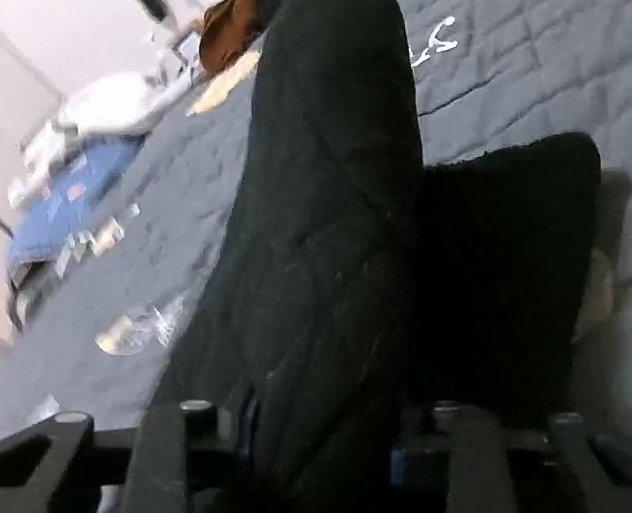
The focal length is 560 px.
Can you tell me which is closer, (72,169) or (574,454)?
(574,454)

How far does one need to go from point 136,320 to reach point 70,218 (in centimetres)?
70.6

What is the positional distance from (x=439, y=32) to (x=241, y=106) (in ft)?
1.27

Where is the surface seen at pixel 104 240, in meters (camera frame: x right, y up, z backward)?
(-0.339, 0.025, -0.872)

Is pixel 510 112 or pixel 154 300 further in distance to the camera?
pixel 154 300

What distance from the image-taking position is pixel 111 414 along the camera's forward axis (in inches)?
18.70

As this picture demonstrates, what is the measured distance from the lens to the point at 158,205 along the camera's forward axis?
30.97 inches

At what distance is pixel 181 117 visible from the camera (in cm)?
111.5

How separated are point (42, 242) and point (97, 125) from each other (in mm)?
328

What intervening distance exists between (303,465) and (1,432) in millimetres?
709

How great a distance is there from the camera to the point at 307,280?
13.2 cm

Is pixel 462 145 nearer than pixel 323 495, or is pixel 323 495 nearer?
pixel 323 495

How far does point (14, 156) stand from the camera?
7.446ft

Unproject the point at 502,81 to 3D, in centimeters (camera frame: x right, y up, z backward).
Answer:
(14.6, 13.6, -41.5)

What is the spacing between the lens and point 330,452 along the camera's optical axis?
0.353 feet

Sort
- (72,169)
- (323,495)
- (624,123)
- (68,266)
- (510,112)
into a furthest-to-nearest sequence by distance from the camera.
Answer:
(72,169) → (68,266) → (510,112) → (624,123) → (323,495)

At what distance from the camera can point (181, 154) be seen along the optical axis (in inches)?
34.90

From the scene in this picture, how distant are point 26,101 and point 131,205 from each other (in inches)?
77.77

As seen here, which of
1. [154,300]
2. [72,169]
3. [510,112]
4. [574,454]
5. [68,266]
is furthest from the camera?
[72,169]

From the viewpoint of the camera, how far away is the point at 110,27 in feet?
7.29

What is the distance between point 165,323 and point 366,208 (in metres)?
0.41

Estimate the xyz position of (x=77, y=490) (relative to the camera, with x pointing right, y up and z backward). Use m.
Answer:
(-0.035, -0.035, -0.075)

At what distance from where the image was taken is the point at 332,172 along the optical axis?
150 mm
